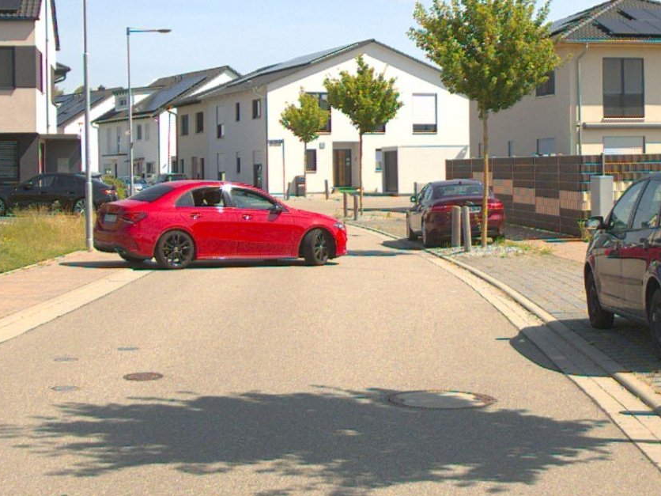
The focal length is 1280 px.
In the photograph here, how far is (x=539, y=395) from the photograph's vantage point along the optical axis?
8.81 m

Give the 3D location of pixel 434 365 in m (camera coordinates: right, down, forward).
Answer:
(0.83, 0.89, 10.21)

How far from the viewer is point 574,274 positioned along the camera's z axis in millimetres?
19102

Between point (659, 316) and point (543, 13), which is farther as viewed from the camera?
point (543, 13)

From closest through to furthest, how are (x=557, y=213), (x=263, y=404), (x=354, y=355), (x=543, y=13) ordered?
(x=263, y=404), (x=354, y=355), (x=543, y=13), (x=557, y=213)

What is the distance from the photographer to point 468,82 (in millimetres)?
25645

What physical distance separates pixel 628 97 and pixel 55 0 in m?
22.4

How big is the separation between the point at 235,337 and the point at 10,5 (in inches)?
1343

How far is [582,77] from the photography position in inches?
1800

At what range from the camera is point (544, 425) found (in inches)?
303

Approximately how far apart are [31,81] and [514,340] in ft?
111

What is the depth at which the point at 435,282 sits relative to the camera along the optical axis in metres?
18.8

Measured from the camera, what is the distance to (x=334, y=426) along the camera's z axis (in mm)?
7699

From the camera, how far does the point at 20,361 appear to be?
1035cm

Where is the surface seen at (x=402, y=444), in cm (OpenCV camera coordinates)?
(40, 105, 722)

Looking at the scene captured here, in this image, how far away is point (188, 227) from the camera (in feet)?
69.2

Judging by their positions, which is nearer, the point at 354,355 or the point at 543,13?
the point at 354,355

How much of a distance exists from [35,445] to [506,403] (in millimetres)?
3094

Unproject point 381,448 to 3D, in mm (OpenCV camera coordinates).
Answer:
(290, 1069, 7241)

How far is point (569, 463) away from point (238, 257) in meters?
15.2

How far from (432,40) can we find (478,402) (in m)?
18.0

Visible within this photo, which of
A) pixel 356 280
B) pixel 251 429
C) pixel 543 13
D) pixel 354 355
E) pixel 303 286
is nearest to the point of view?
pixel 251 429

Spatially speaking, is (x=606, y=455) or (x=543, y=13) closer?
(x=606, y=455)
